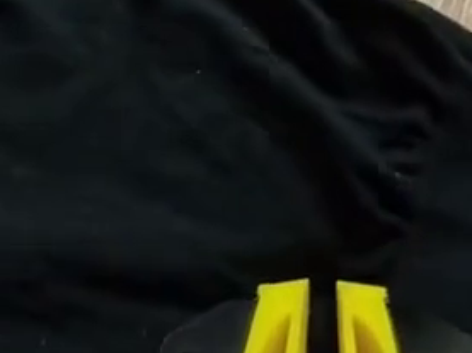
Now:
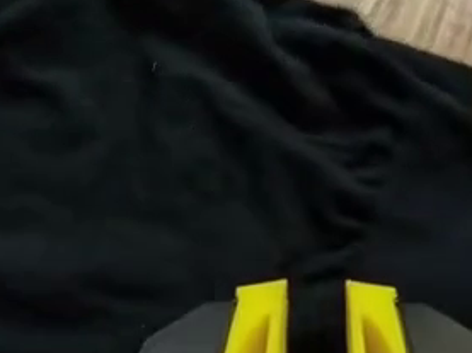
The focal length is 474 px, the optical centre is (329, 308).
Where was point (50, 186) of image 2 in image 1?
[8, 135]
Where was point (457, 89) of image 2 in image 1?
out of view
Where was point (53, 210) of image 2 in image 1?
[12, 168]
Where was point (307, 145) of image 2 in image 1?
[335, 113]
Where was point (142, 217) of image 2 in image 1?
[131, 184]
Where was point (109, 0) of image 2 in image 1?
out of view
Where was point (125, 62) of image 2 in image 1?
out of view
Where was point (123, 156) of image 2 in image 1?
[109, 102]
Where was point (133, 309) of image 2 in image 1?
[118, 304]
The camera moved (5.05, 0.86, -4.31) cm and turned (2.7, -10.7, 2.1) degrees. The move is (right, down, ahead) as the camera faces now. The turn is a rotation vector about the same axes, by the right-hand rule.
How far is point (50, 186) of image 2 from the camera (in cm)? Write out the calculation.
Same point in image 1: (8, 135)
Lens distortion: too large to triangulate
Estimated depth ≈ 22.1 cm
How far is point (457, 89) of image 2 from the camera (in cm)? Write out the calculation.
Same point in image 1: out of view, so can't triangulate
Estimated depth ≈ 28.2 cm
